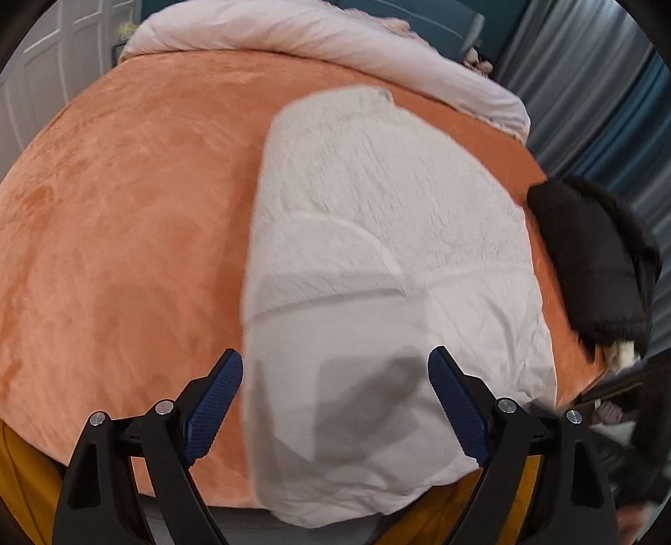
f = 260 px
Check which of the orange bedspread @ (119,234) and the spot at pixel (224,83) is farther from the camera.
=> spot at pixel (224,83)
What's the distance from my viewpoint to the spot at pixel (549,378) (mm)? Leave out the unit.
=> 156
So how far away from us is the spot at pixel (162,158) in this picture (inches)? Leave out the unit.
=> 11.4
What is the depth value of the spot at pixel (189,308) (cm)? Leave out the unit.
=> 20.7
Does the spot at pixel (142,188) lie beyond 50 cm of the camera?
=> no
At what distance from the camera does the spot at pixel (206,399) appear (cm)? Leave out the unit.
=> 7.4
